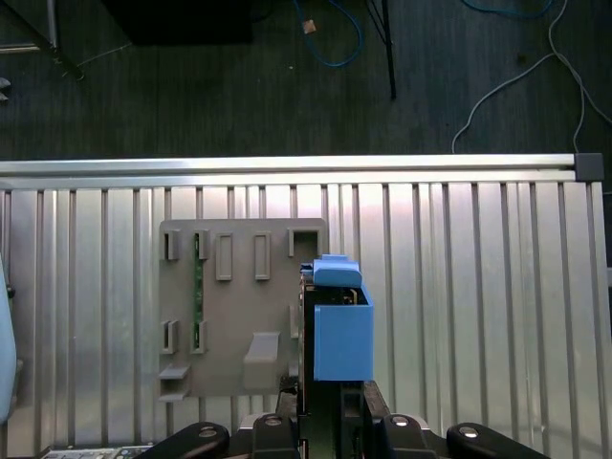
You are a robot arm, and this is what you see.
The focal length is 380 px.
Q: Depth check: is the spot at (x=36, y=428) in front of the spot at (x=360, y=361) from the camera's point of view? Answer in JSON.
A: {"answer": false}
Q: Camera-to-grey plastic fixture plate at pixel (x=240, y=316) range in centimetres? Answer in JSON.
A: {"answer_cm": 46.4}
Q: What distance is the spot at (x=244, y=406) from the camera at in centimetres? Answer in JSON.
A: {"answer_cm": 46.7}
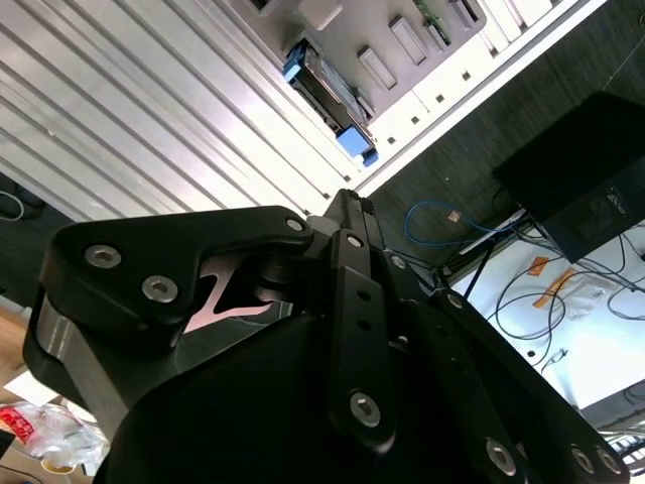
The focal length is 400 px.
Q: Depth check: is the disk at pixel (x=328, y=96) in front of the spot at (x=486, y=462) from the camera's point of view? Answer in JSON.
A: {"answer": false}
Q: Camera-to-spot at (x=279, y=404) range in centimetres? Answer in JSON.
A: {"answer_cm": 6.7}
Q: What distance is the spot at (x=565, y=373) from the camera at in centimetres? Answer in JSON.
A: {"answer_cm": 187.6}
